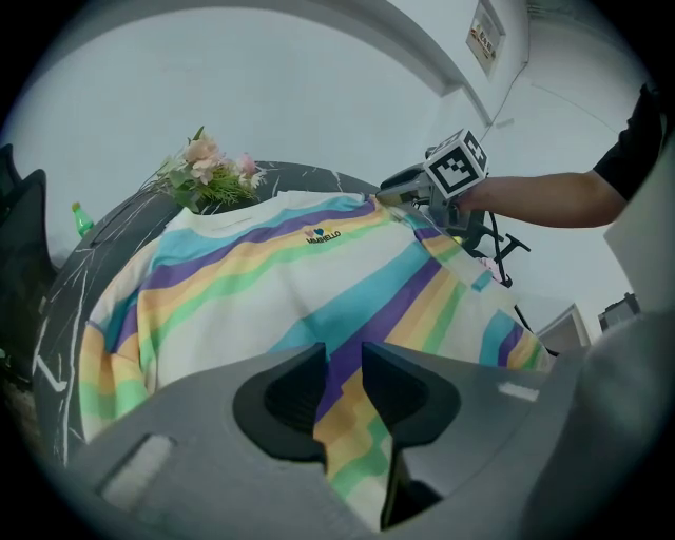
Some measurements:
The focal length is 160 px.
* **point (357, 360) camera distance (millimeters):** 113
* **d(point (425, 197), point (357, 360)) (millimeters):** 266
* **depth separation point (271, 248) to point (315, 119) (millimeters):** 395
